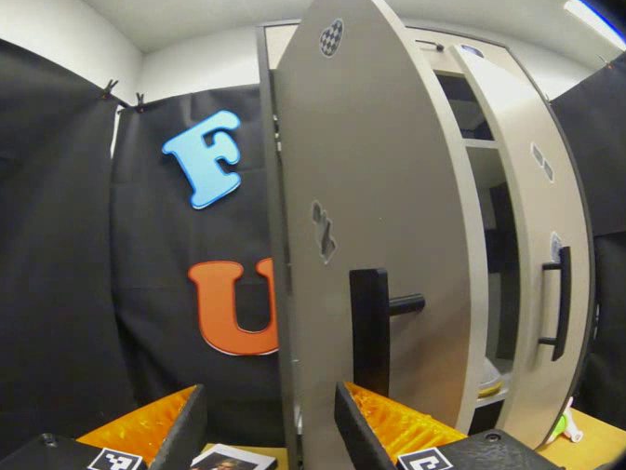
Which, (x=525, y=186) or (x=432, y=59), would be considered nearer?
(x=525, y=186)

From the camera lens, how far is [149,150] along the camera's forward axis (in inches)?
32.64

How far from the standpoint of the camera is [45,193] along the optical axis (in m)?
0.516

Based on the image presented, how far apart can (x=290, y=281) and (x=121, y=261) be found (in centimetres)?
70.0

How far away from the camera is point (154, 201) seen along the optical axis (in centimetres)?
80.0

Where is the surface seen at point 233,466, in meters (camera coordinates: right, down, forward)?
(-0.160, 0.587, 0.456)

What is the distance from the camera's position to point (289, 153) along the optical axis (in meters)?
0.330

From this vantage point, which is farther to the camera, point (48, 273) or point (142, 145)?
point (142, 145)

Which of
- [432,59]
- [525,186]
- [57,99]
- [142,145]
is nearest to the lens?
[525,186]

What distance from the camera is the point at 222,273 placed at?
792 millimetres

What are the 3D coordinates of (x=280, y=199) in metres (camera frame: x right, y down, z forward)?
(-0.037, -0.046, 0.338)

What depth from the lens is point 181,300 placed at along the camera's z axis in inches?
30.13

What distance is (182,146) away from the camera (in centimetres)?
84.5

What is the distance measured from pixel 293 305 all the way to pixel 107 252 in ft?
2.330

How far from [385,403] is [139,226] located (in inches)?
34.55

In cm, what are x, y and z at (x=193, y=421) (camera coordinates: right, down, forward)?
(-4.8, 8.9, 9.5)

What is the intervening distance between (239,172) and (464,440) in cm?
87.4

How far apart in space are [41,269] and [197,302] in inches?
17.74

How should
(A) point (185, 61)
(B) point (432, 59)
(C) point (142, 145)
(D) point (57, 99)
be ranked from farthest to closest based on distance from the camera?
(A) point (185, 61) > (C) point (142, 145) > (D) point (57, 99) > (B) point (432, 59)

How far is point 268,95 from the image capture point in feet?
1.174

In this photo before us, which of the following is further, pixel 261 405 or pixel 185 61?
pixel 185 61

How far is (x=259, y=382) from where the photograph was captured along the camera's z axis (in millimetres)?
734

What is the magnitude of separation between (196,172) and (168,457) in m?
0.893
